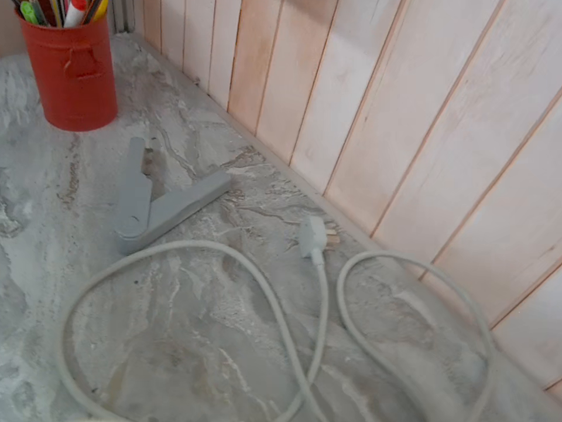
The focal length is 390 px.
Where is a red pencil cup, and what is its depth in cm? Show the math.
Pixel: (69, 54)
Edges: (32, 68), (110, 51)
Size in pixels = √((110 − 32)² + (68 − 51)²) = 80 px
Actual size ≈ 8.7 cm
Distance = focal length × actual size / size in pixels = 390 × 8.7 / 80 = 42.4 cm
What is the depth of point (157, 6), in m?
0.62
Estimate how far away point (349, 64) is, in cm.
40.2
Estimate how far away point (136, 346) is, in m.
0.32
